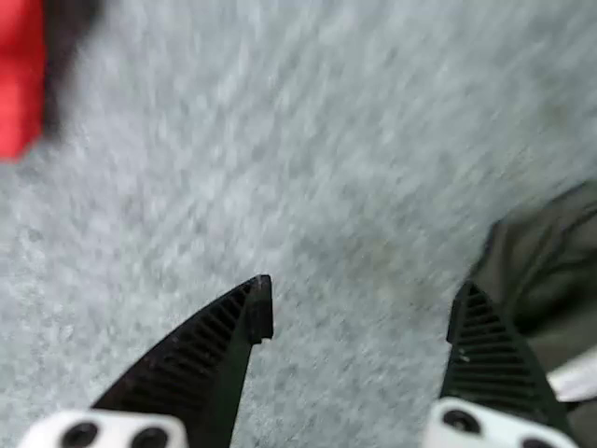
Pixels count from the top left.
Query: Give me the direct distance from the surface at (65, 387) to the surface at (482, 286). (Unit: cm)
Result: 16.3
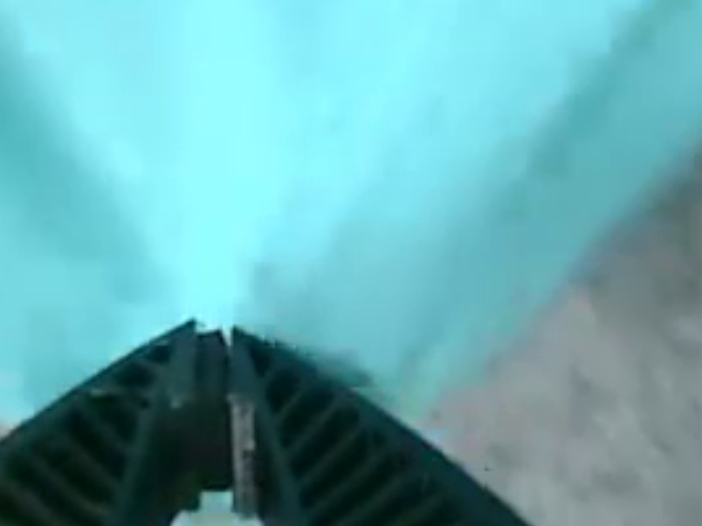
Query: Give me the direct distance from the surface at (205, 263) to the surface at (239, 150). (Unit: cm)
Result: 1.7
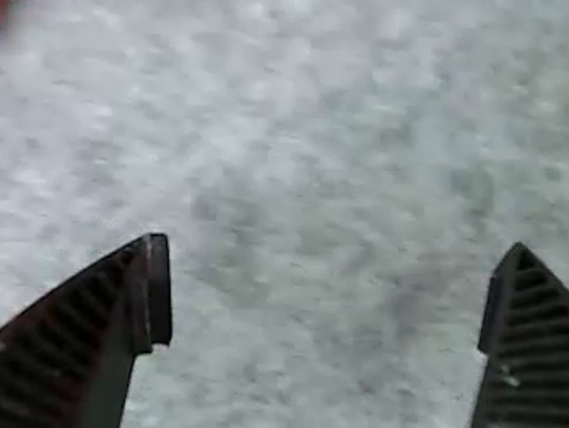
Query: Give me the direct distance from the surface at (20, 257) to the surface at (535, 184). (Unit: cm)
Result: 10.3
